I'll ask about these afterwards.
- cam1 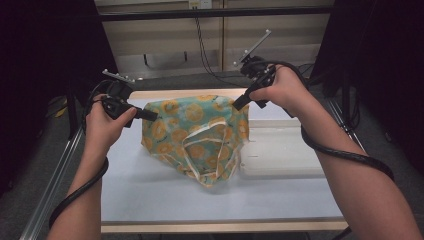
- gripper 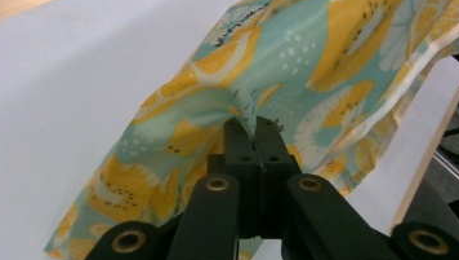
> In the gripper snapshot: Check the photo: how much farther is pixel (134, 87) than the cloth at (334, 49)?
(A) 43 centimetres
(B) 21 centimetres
B
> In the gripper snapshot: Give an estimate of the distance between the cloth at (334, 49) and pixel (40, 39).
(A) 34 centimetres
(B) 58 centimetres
A
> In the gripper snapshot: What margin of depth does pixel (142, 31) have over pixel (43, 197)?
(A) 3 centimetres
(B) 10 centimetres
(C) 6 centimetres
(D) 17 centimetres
B
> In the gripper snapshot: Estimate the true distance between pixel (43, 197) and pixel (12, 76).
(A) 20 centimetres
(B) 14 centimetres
B
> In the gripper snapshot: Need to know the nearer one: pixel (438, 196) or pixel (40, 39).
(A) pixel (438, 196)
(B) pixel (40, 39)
B
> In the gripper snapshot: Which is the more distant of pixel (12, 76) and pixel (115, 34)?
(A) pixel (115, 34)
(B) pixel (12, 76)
A
